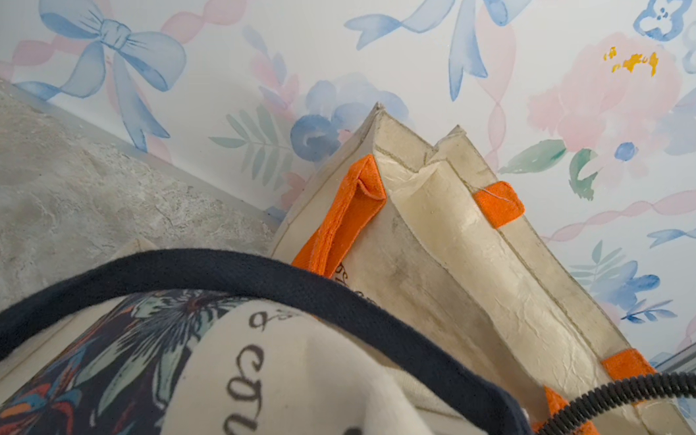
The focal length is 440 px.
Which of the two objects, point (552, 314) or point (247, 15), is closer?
point (552, 314)

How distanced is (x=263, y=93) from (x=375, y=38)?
0.143m

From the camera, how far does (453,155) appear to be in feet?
1.417

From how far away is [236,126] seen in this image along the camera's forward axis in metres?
0.538

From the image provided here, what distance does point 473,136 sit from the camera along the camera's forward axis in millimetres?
558

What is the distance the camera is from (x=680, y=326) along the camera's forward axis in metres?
0.809

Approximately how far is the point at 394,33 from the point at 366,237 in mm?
274

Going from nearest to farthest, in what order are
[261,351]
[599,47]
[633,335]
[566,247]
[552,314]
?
[261,351], [552,314], [599,47], [566,247], [633,335]

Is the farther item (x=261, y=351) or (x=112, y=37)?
(x=112, y=37)

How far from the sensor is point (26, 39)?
0.472 meters

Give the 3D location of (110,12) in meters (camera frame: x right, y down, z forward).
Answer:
(-0.241, -0.197, 0.458)

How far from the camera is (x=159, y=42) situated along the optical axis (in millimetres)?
477

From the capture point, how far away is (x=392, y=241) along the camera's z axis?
0.284m

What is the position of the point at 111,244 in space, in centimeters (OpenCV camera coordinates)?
(-22.0, 2.3, 42.8)

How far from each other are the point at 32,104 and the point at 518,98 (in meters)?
0.548

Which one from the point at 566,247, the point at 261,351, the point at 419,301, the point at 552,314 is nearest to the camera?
the point at 261,351

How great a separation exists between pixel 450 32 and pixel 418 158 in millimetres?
192

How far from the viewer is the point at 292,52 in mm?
487

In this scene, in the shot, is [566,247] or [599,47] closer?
[599,47]

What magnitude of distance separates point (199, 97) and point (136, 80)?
68 millimetres

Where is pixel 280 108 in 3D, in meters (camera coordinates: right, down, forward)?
(-0.079, -0.121, 0.526)

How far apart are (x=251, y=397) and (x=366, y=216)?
0.184 metres

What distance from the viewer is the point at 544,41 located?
0.491 meters
